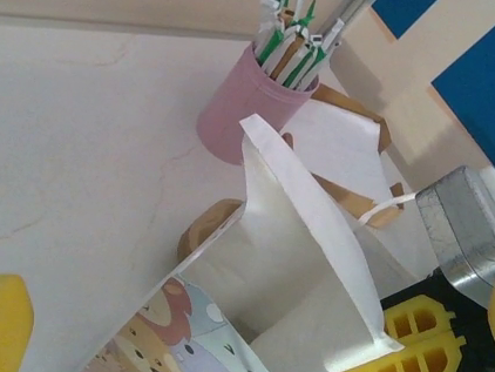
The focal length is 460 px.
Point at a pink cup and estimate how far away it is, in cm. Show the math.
Pixel: (246, 94)
Endpoints: (221, 86), (281, 127)
Span in pixels = √((281 − 221)² + (127 − 86)²) = 73 px
True span ≈ 9.5 cm
Depth = focal length × true span ÷ span in pixels = 460 × 9.5 ÷ 73 = 59.9 cm
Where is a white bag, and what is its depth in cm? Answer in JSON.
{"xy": [323, 323], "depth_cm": 21.5}
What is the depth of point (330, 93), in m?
0.81
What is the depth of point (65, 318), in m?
0.42
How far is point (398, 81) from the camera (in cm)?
92.0
